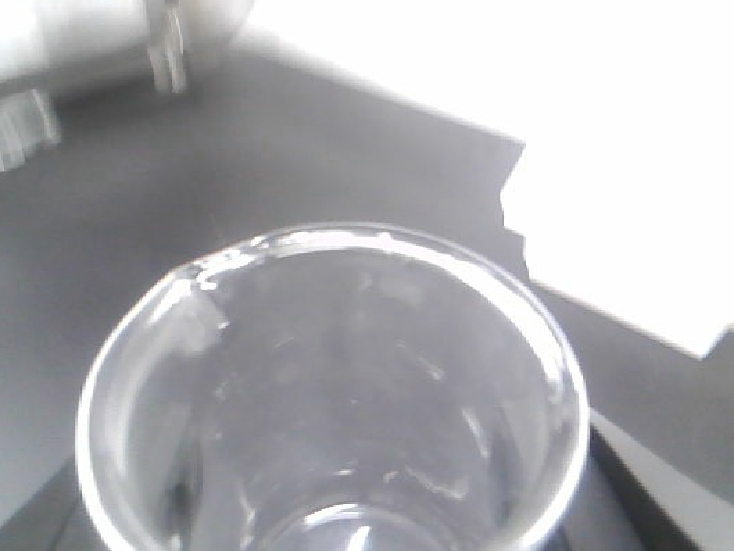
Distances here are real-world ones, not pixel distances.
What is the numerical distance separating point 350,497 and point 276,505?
0.042 feet

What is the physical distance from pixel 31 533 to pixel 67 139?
0.597 meters

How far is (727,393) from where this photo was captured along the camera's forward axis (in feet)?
1.292

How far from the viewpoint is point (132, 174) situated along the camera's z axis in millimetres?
579

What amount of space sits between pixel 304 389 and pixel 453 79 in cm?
59.7

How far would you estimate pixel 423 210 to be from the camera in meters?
0.546

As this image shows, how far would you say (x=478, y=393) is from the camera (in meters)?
0.107

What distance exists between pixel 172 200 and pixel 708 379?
40.0 centimetres

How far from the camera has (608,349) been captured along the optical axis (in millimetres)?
413

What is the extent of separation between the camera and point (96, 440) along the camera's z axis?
85 millimetres

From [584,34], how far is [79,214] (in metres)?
0.432

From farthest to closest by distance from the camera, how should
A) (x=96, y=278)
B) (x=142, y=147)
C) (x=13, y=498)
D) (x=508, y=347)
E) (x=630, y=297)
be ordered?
(x=142, y=147) → (x=96, y=278) → (x=630, y=297) → (x=13, y=498) → (x=508, y=347)

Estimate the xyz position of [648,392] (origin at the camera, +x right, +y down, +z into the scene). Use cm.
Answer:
(15.6, 6.5, 38.9)

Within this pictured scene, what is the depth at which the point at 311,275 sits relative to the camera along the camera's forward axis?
11.2cm

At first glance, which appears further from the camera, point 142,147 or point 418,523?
point 142,147

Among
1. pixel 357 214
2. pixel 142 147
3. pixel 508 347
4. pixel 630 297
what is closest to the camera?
pixel 508 347

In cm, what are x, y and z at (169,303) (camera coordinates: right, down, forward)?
(-3.0, 0.4, 10.2)

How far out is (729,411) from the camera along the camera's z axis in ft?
1.256

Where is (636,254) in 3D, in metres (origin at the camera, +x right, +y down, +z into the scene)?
(0.153, -0.012, 0.397)

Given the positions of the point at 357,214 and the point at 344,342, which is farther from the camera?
the point at 357,214

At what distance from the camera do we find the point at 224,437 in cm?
10.9

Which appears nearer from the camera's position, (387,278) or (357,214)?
(387,278)

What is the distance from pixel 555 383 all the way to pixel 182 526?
56 mm
